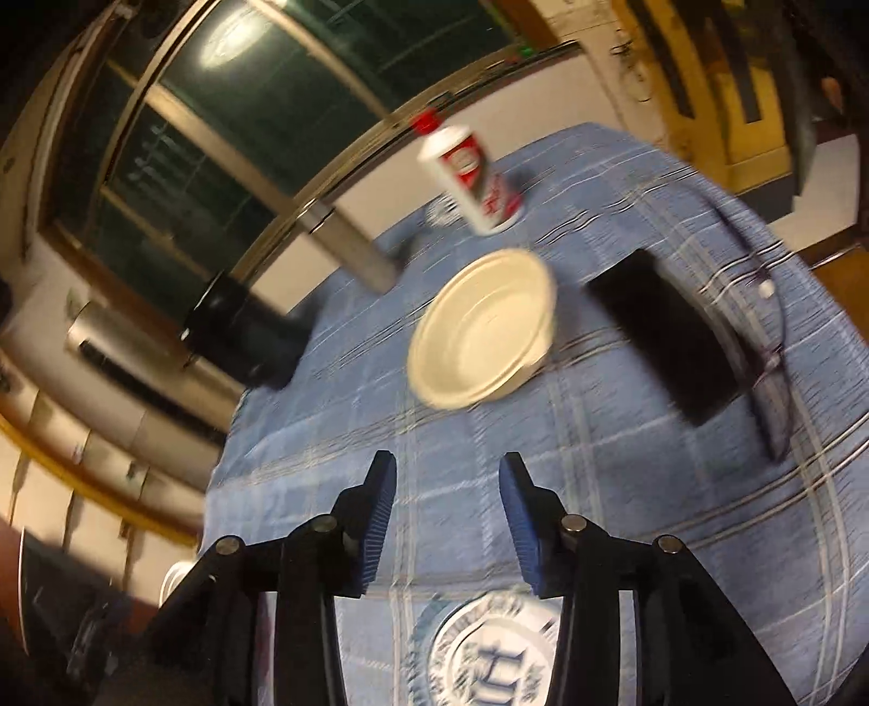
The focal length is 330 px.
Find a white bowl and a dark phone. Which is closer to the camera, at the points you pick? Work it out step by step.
White bowl: pixel (487, 329), depth ≈ 31.3 cm
Dark phone: pixel (671, 329), depth ≈ 19.9 cm
Depths: 19.9 < 31.3
Answer: dark phone
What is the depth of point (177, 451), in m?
1.715
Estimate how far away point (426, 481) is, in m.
0.273
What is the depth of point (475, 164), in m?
0.329
